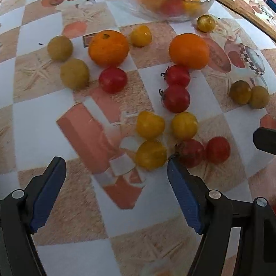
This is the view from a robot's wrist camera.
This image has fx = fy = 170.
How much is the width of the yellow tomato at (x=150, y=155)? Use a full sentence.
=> The real-world width of the yellow tomato at (x=150, y=155) is close to 2.1 cm.
